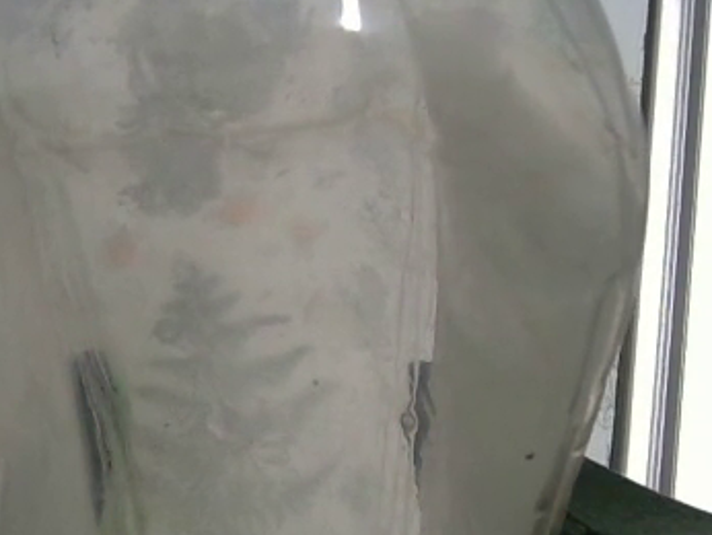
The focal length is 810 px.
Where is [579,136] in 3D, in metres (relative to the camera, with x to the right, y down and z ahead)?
(0.090, -0.053, 0.344)

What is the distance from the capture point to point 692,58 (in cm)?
34.7

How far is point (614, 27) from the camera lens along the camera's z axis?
0.351 m

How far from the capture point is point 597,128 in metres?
0.345

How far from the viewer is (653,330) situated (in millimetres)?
340

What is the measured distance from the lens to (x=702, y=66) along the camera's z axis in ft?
1.137

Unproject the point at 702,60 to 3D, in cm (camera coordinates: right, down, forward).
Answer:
(14.0, -8.4, 34.7)

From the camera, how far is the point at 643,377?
1.111ft

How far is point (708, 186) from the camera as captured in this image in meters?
0.343

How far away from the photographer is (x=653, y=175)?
34.5 cm

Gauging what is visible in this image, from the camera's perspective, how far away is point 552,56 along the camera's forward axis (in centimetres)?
34.7

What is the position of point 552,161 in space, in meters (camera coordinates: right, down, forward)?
(0.079, -0.043, 0.342)
